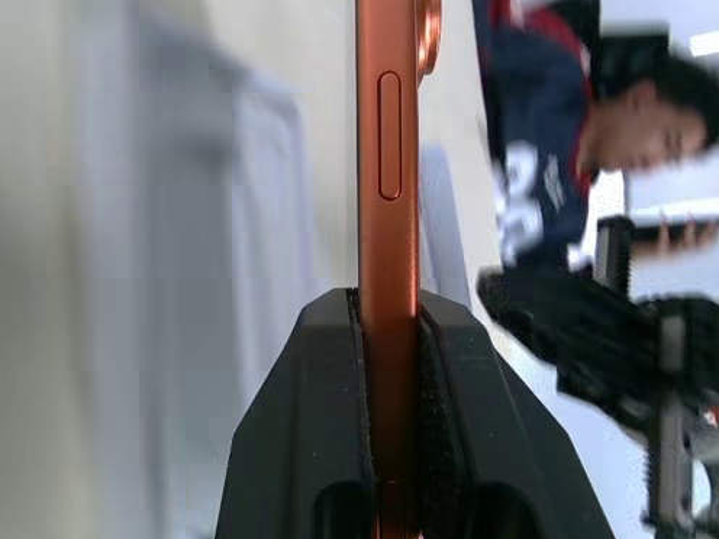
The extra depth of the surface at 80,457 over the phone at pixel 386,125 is two inches.
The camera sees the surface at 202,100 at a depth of eight inches.
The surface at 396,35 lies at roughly three inches from the camera.
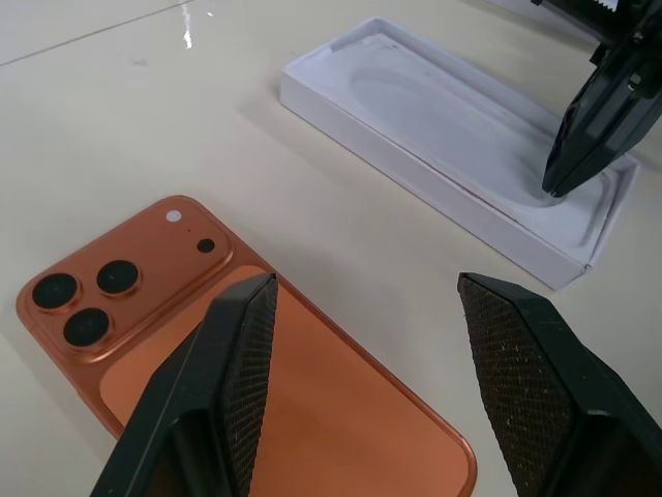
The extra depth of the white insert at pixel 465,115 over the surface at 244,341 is seven inches.
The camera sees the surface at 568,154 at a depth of seven inches.
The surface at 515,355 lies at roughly three inches from the camera.
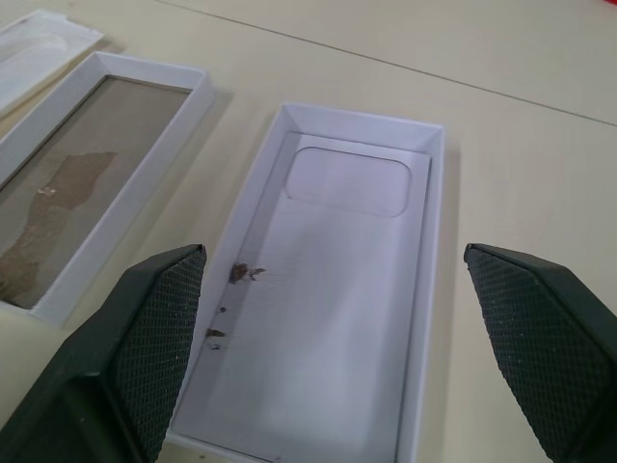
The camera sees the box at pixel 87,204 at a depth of nine inches.
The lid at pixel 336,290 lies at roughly eight inches from the camera.
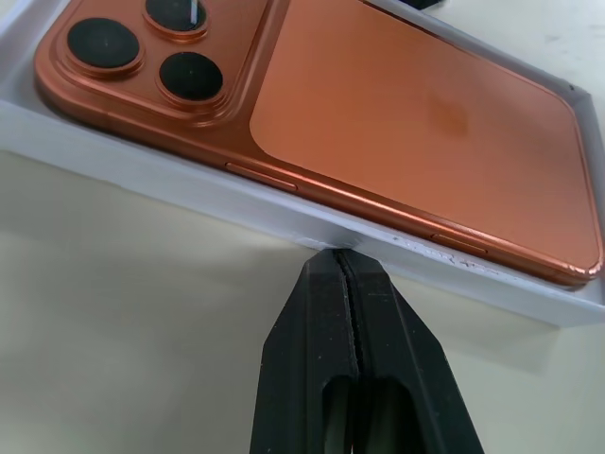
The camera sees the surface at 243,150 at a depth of three inches.
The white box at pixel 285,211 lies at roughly three inches from the camera.
